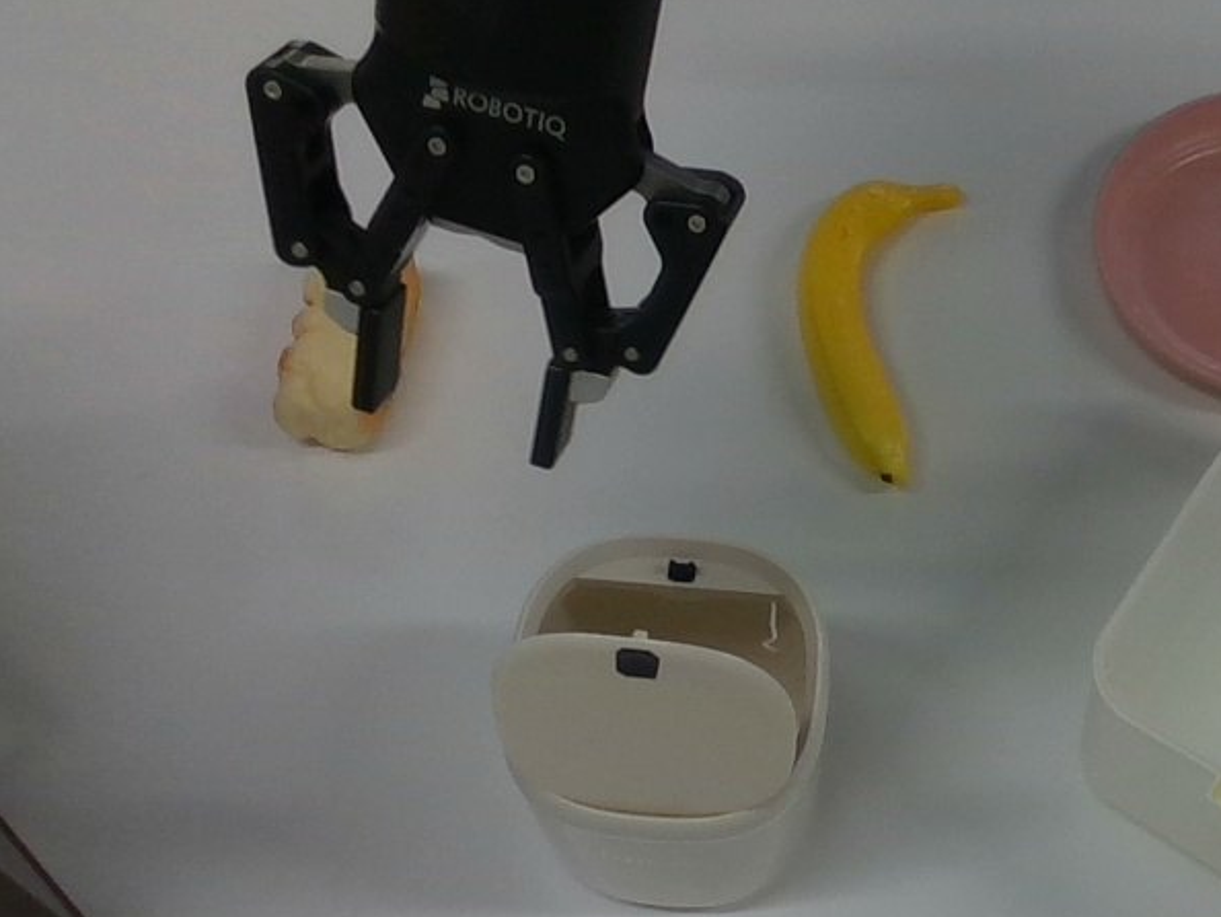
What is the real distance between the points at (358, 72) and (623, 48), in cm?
8.1
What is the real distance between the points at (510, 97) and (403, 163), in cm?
5.0
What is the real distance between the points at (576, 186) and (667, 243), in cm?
3.0
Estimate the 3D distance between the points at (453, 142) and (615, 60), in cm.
5.6
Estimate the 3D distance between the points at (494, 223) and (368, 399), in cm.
8.0
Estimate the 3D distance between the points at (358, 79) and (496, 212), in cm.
5.1
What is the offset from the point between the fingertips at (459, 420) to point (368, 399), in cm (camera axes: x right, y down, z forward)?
-2.6, -0.6, -0.9
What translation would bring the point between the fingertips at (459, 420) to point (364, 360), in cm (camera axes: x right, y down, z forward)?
-2.5, -1.6, -1.9
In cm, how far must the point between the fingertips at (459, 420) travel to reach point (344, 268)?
6.1
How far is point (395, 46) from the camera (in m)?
0.48
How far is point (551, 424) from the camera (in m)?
0.56
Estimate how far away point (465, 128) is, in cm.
50.9
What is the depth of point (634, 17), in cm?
47.9
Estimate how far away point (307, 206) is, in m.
0.53
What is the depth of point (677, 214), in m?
0.52
